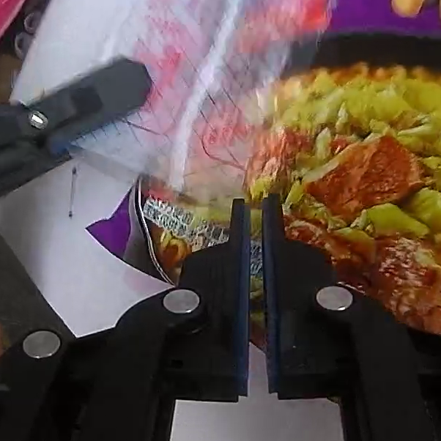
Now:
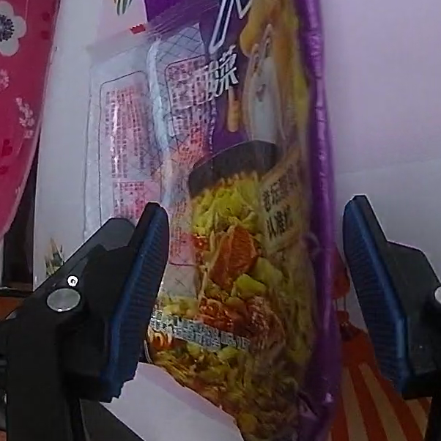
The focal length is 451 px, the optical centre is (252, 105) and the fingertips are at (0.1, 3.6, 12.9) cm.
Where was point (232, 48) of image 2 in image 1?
out of view
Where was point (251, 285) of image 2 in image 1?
[398, 221]
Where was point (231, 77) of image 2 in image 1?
out of view
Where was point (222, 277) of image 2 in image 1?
[340, 197]
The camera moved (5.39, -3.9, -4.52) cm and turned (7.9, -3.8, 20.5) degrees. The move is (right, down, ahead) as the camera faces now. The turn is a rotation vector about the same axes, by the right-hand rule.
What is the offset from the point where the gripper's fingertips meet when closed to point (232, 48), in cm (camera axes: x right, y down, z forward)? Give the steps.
Match in image 1: out of view, so can't triangulate
Depth: about 17.2 cm
Right of the camera = (x - centre x) * depth / focal length = (232 - 252) * 17.2 / 451 = -0.8 cm
Down from the camera = (y - centre y) * depth / focal length = (48 - 105) * 17.2 / 451 = -2.2 cm
Offset = (right, down, depth) - fingertips = (-0.8, -2.2, 17.2) - (0.1, 3.6, 12.9) = (-0.9, -5.8, 4.3) cm
Between the fingers? no
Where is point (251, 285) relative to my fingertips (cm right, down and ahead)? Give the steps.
Match in image 1: (398, 221)
Lens distortion: significant, but it mostly cancels in the depth
Corrected for the turn = (398, 221) rotated by (-7.9, 3.8, -20.5) degrees = (483, 224)
Parallax in x = 483 - 251 = 232 px
Pixels from centre = 483 - 252 = 231 px
Depth = (focal length * move right - pixels from centre * move ahead) / parallax = (451 * 5.39 - 231 * (-4.52)) / 232 = (2430.89 - (-1044.12)) / 232 = 3475.01 / 232 = 15.0 cm
Right of the camera: about 0.0 cm
Down from the camera: about 6.4 cm
Offset = (right, down, depth) - fingertips = (0.0, 6.4, 15.0) - (0.1, 3.6, 12.9) = (-0.1, 2.8, 2.1) cm
Between the fingers? no
